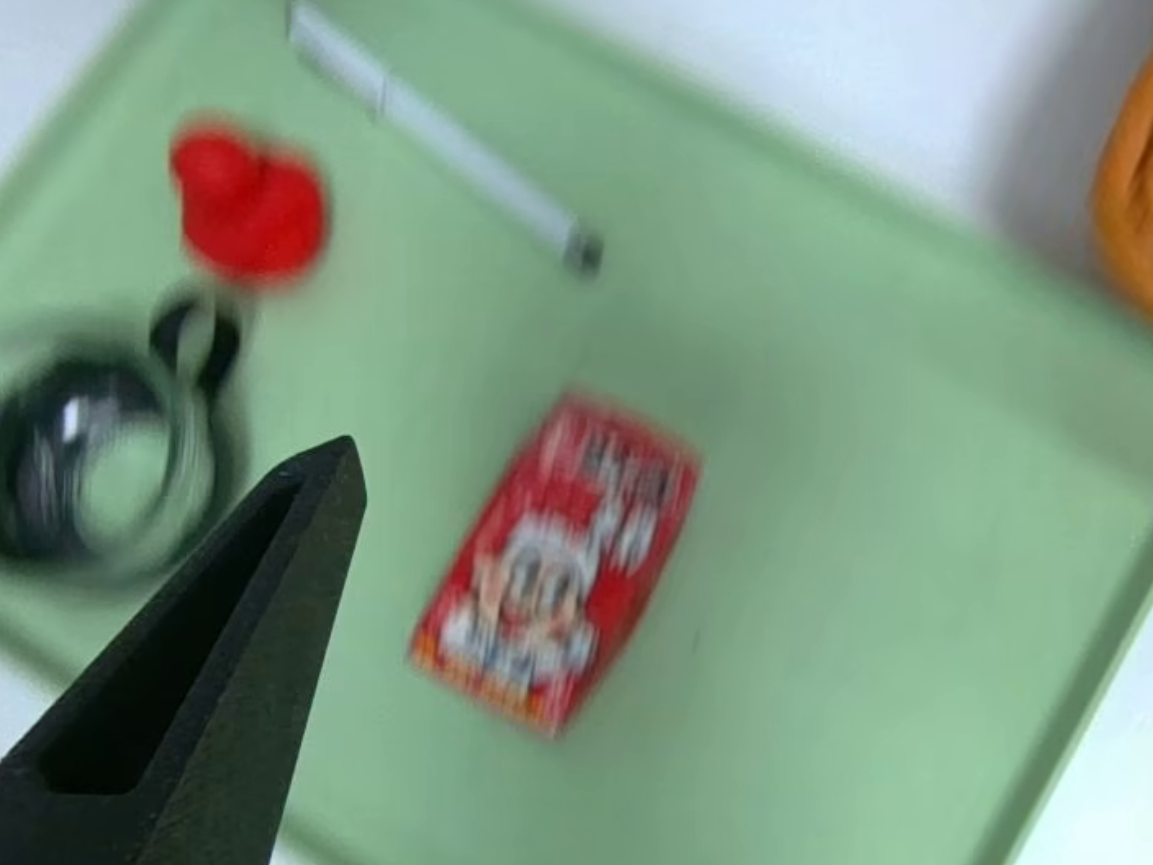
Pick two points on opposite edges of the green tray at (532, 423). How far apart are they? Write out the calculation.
Physical size ≈ 26.9 cm
Endpoints: (301, 849), (709, 98)
Apparent size = √((709 - 301)² + (849 - 98)²) = 855 px
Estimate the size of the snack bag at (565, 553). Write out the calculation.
Physical size ≈ 9.0 cm
Endpoints: (483, 700), (639, 422)
Apparent size = √((639 - 483)² + (700 - 422)²) = 319 px
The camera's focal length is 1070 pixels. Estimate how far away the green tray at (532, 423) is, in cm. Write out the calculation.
Distance from the camera = focal length · physical size / apparent size = 1070 · 26.9 / 855 = 33.7 cm
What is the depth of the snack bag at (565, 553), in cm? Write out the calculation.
Distance from the camera = focal length · physical size / apparent size = 1070 · 9.0 / 319 = 30.2 cm
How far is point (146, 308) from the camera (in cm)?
34.6
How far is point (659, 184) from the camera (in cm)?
34.8
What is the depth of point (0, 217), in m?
0.35
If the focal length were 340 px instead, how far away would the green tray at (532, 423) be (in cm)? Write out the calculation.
Distance from the camera = focal length · physical size / apparent size = 340 · 26.9 / 855 = 10.7 cm
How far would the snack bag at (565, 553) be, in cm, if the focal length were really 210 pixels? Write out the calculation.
Distance from the camera = focal length · physical size / apparent size = 210 · 9.0 / 319 = 5.9 cm
